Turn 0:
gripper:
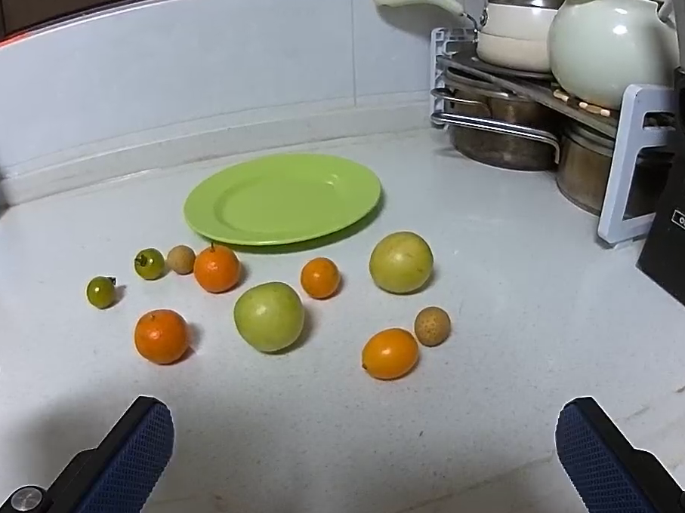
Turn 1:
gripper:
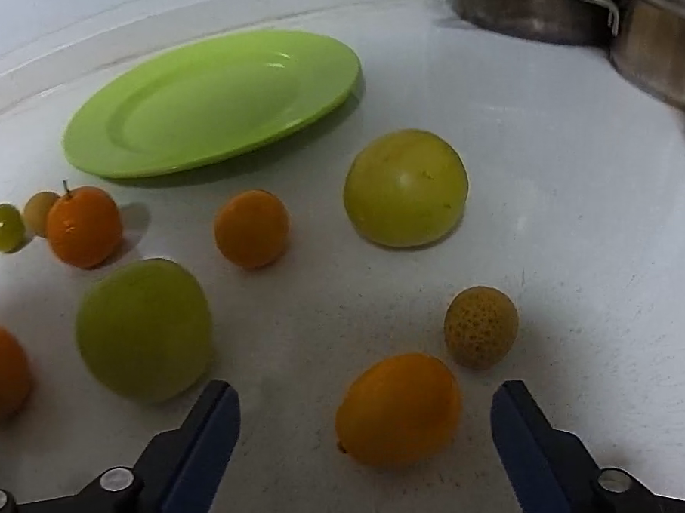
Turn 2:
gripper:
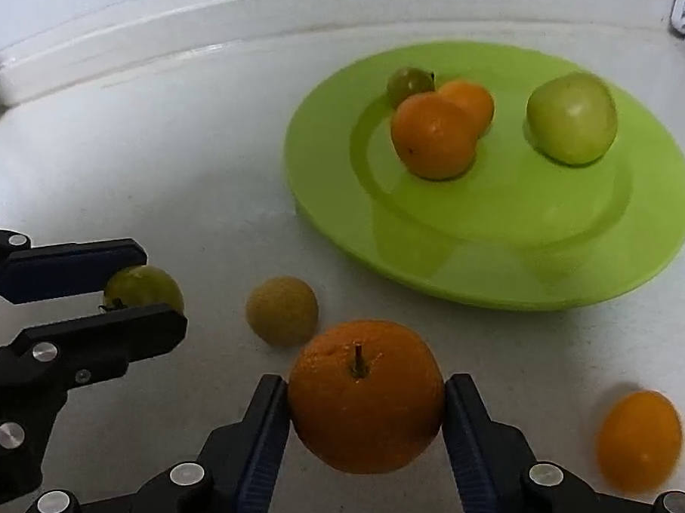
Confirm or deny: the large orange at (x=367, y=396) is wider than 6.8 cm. No.
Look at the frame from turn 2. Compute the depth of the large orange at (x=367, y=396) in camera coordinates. Estimated at 10.0 cm.
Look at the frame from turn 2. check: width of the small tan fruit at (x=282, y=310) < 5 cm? Yes.
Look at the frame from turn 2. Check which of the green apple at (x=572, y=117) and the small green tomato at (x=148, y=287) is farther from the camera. The green apple is farther.
